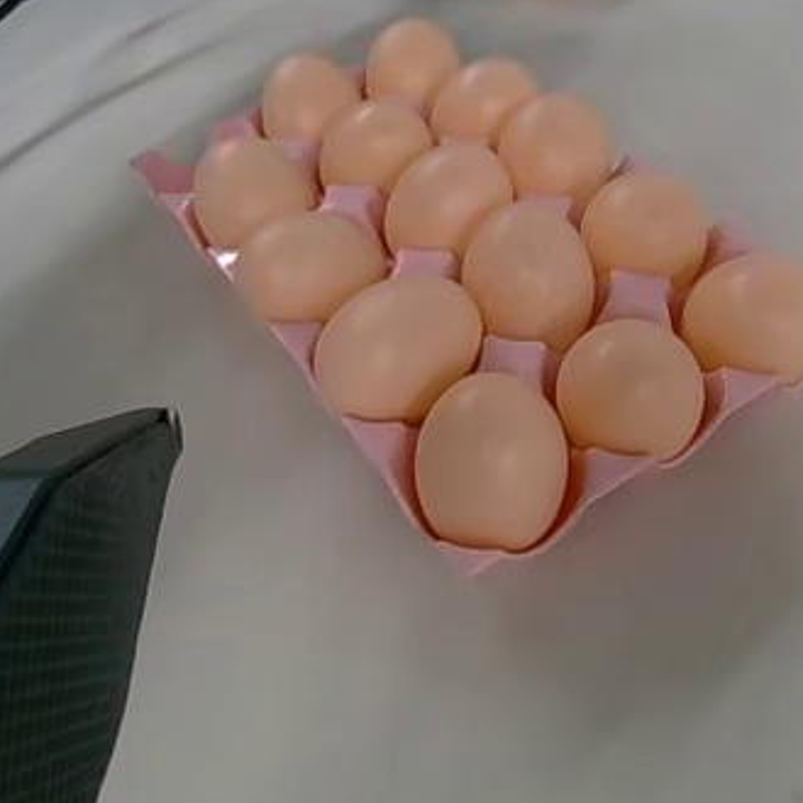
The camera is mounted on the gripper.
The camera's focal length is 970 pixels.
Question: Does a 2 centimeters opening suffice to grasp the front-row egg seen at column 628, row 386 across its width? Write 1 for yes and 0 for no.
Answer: 0

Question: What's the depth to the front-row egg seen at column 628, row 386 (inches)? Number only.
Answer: 10.0

